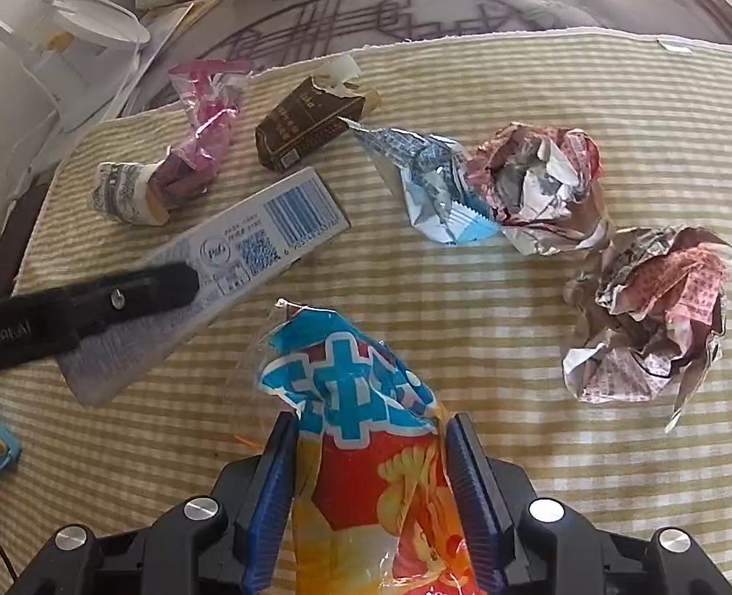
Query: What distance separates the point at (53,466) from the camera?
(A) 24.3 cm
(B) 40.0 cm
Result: A
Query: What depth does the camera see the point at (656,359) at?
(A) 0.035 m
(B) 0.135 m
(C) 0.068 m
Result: B
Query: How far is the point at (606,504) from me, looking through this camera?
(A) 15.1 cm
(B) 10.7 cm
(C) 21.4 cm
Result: A
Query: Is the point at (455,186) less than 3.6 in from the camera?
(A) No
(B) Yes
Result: A
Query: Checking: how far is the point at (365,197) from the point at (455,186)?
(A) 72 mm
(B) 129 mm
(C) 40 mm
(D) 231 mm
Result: A
